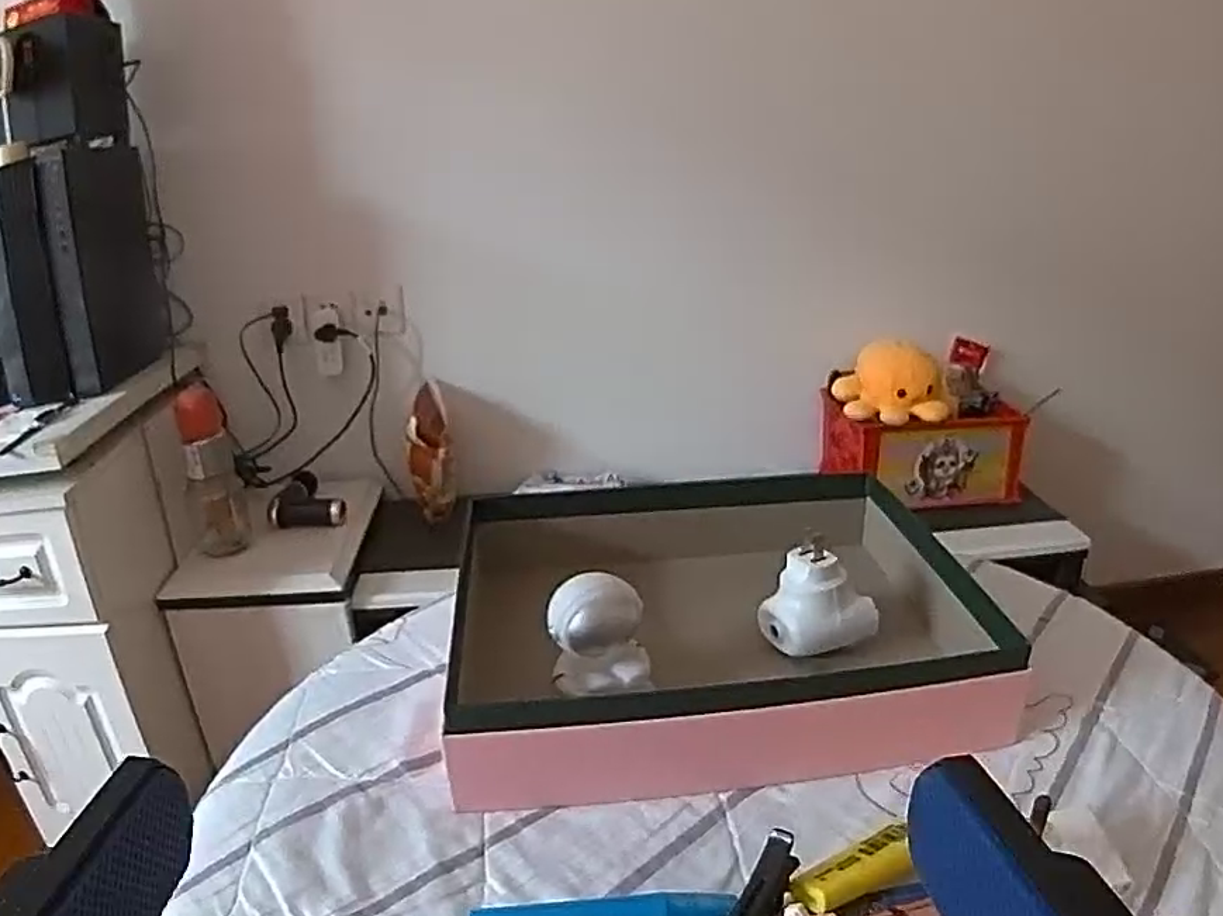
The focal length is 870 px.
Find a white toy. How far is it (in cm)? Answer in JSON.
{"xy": [590, 612], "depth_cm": 42.7}
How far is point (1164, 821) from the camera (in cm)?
30.8
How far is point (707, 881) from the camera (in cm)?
33.2
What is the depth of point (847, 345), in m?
1.474
